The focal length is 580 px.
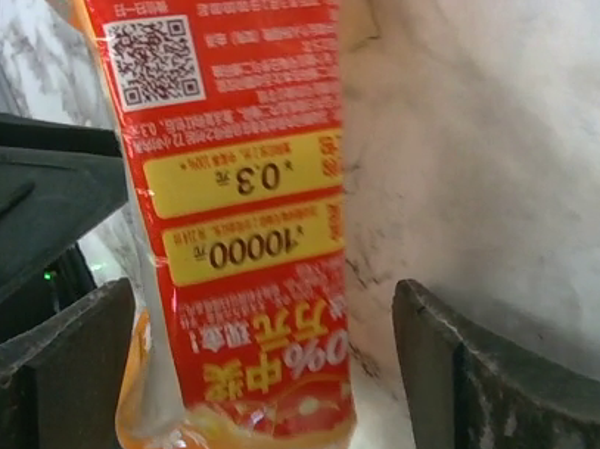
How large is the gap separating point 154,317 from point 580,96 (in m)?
0.10

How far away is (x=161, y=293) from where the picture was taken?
115 millimetres

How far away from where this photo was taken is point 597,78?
11.0cm

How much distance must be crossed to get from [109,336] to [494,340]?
79mm

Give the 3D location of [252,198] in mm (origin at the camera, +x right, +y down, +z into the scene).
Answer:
(-9, -5, 115)

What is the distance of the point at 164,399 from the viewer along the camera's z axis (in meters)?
0.13

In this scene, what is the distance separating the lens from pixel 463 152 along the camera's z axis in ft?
0.45

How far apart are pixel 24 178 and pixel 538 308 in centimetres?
15.6

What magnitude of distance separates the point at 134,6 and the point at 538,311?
0.338 feet

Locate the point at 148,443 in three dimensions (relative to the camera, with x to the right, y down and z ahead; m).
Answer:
(-0.035, 0.050, 0.132)

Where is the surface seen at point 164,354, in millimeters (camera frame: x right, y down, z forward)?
(-29, 27, 121)

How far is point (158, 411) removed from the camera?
0.13 m

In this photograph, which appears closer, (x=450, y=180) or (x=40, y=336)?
(x=40, y=336)

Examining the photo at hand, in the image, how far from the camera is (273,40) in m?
0.11

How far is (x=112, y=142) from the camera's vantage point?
22.9 cm

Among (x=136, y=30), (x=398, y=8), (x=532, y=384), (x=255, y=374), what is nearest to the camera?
(x=532, y=384)

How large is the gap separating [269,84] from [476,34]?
5.0 centimetres

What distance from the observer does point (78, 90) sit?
0.34m

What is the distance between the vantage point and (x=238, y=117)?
0.11 meters

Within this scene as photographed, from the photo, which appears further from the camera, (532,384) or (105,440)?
(105,440)

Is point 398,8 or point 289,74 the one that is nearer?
point 289,74

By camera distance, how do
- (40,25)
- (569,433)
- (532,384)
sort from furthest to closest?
(40,25), (532,384), (569,433)

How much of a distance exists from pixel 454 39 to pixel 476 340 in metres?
0.07
